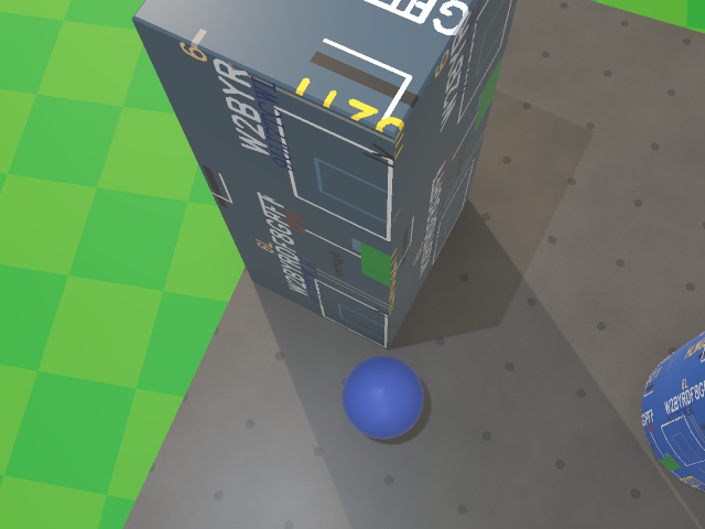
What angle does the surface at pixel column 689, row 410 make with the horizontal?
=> 90°
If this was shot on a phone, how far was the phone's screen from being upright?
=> 70°
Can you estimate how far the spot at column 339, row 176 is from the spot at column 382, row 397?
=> 6 in
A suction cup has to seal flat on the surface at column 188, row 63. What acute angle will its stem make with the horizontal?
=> 0°
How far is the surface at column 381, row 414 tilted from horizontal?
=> 36°
